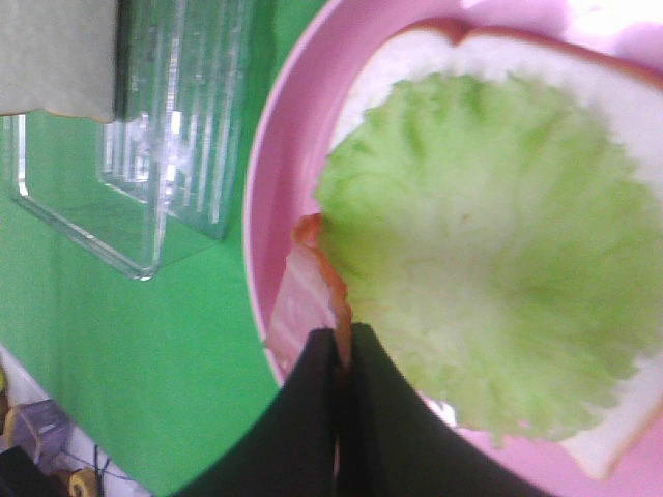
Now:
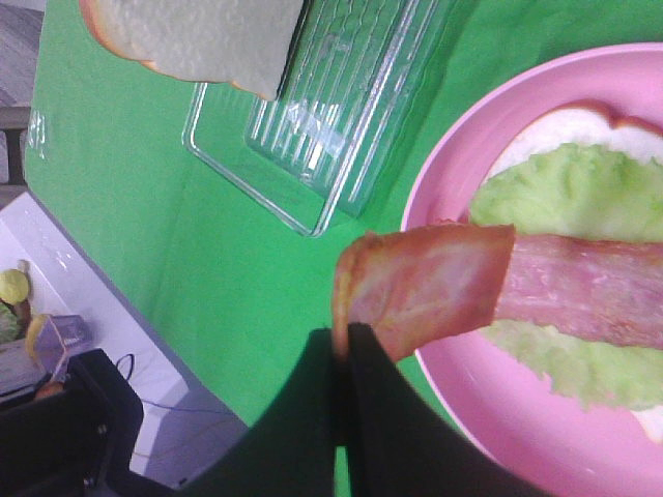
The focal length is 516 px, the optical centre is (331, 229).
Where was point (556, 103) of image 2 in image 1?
[389, 33]
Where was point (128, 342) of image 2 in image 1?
hidden
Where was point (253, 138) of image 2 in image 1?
[107, 171]
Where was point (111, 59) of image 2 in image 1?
out of view
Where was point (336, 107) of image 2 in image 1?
[178, 112]
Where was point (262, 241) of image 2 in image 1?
[141, 290]
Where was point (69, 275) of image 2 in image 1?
hidden
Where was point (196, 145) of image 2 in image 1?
[28, 193]
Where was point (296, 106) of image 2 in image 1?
[139, 121]
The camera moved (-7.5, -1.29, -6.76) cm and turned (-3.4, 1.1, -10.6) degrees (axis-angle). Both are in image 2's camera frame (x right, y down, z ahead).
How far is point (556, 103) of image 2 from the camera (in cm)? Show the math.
Match in image 1: (389, 33)
Lens distortion: small
Without the rotation = (389, 33) rotated by (3.4, -1.1, 10.6) degrees = (419, 11)
Shift in x = 419 - 556 = -137 px
Pixels from centre = 419 - 331 = 88 px
Depth = (focal length × move right - pixels from centre × move ahead) / shift = (516 × (-7.5) - 88 × (-6.76)) / (-137) = (-3870 - (-594.88)) / (-137) = -3275.12 / (-137) = 23.9 cm
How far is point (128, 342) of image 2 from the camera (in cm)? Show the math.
Match in image 1: hidden, so can't triangulate
Estimated depth ≈ 99.3 cm
